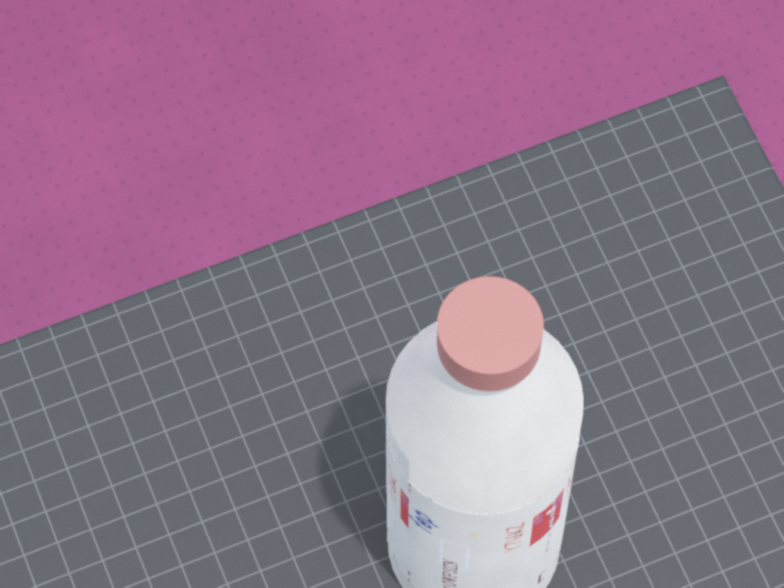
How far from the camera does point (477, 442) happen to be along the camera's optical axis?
0.762 m

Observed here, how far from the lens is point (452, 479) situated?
2.540ft

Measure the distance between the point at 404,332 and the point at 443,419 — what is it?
17.7 centimetres

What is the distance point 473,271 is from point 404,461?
0.173 m

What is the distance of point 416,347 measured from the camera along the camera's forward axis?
0.780 m

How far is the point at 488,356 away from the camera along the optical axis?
2.404 ft

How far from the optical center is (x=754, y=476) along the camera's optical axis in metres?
0.914

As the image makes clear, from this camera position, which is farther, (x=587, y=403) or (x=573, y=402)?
(x=587, y=403)

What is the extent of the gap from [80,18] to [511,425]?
102.7 centimetres

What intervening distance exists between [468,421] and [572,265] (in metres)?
0.201

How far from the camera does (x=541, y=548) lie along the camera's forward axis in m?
0.844

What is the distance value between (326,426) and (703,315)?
0.142m

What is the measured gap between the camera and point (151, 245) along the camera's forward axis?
1.663m

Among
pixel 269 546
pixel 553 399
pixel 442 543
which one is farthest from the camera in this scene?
pixel 269 546

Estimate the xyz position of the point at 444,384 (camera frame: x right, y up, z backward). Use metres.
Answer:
(0.015, -0.026, -0.755)

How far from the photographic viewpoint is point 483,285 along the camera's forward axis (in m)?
0.742

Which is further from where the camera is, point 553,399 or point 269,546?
point 269,546

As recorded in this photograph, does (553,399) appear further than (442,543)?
No

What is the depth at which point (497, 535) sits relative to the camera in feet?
2.659

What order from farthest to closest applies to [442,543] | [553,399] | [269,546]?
[269,546] > [442,543] > [553,399]

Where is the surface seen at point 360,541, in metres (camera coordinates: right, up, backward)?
(-0.011, -0.086, -0.905)

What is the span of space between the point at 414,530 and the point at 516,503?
0.055 m

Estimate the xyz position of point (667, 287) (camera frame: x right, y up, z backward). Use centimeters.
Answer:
(10.0, 0.2, -94.4)
